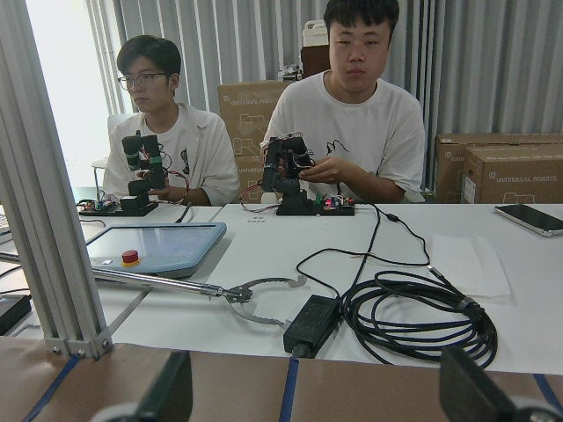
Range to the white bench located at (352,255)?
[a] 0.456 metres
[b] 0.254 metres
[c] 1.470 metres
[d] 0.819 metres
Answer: [d] 0.819 metres
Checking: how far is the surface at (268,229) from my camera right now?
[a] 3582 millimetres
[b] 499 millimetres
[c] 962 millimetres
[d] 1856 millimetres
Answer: [c] 962 millimetres
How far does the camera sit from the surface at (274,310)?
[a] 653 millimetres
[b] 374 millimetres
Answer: [a] 653 millimetres
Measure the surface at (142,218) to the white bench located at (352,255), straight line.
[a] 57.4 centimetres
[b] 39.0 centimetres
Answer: [a] 57.4 centimetres
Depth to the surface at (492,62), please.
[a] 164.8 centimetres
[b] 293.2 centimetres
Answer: [b] 293.2 centimetres
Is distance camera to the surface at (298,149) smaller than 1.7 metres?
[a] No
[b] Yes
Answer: [b] Yes
